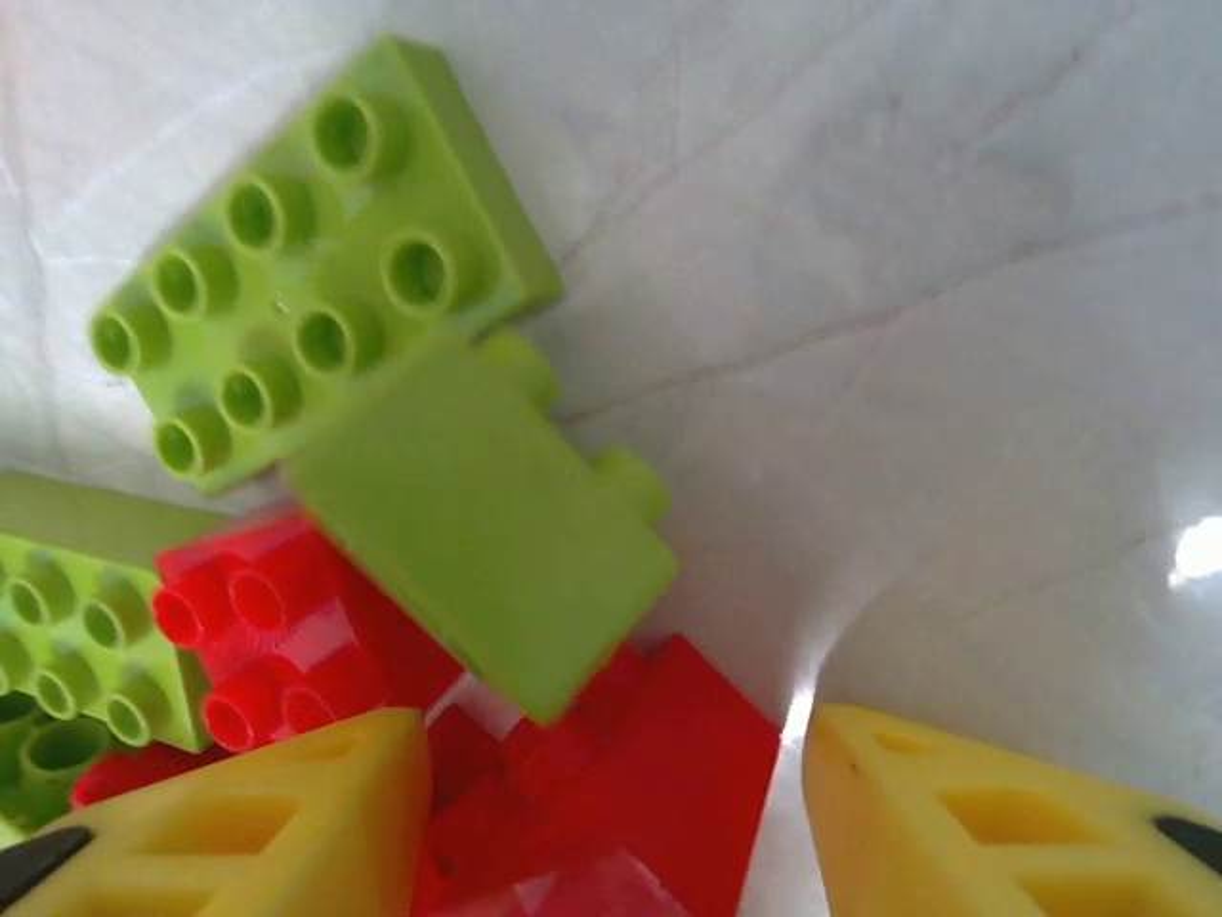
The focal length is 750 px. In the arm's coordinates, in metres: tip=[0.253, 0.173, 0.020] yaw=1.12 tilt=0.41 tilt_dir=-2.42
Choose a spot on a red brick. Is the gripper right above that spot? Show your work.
Red brick: pixel (640, 755)
Going straight down, the gripper lands at: (614, 744)
Offset right in the image ≈ 0.007 m
Offset up in the image ≈ 0.007 m
Image right, in the arm's axes = (cos(yaw), sin(yaw)) = (cos(1.12), sin(1.12)) = (0.436, 0.900)
Image up, in the arm's axes = (-sin(yaw), cos(yaw)) = (-0.900, 0.436)
Move = offset right × image right + offset up × image up = 0.007 × (0.436, 0.900) + 0.007 × (-0.900, 0.436) = (-0.003, 0.009) m
Target = tip + move = (0.253, 0.173) + (-0.003, 0.009) = (0.250, 0.182) m
Length of the move = √((-0.003)² + 0.009²) = 0.009 m
Lined up (within 0.02 m)? 0.009 < 0.02, so yes
